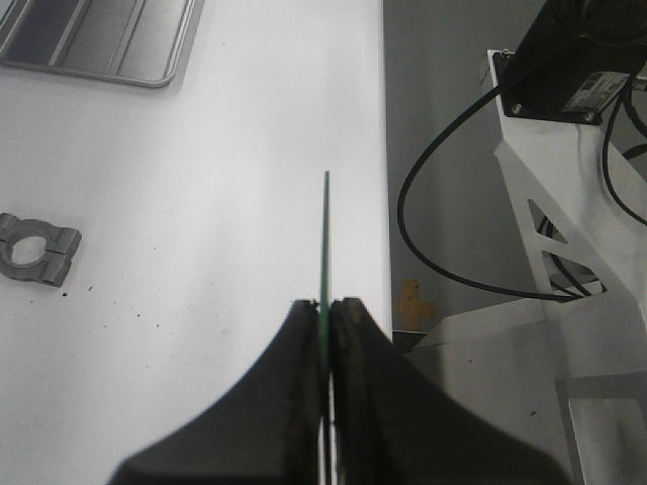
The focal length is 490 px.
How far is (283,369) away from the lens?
0.08 m

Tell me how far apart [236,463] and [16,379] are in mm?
298

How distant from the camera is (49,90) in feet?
1.30

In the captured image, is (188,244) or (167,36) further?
(167,36)

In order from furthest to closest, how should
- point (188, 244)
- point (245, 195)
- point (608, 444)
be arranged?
point (608, 444) → point (245, 195) → point (188, 244)

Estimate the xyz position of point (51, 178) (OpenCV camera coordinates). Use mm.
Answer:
(-196, -30, 358)

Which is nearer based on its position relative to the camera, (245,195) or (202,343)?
(202,343)

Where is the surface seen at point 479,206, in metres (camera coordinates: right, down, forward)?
(0.436, -0.038, 1.395)

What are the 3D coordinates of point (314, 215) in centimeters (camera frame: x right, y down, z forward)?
(-0.7, -0.3, 37.5)

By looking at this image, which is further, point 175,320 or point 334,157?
point 334,157

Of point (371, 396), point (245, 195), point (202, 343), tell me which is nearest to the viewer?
point (371, 396)

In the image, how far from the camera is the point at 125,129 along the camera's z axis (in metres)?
0.39

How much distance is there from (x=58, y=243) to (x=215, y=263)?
0.329 ft

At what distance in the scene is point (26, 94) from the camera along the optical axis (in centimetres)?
39.2

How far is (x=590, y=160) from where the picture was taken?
0.46 m

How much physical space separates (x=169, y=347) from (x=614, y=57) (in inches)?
15.31

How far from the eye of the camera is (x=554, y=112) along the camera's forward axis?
45.2 centimetres

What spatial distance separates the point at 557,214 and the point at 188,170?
0.33 meters

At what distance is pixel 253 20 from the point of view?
47.5cm

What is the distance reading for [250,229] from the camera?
361 mm

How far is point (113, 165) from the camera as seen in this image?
0.37 meters

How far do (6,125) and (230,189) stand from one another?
174 millimetres

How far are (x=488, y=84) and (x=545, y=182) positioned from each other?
0.11 m
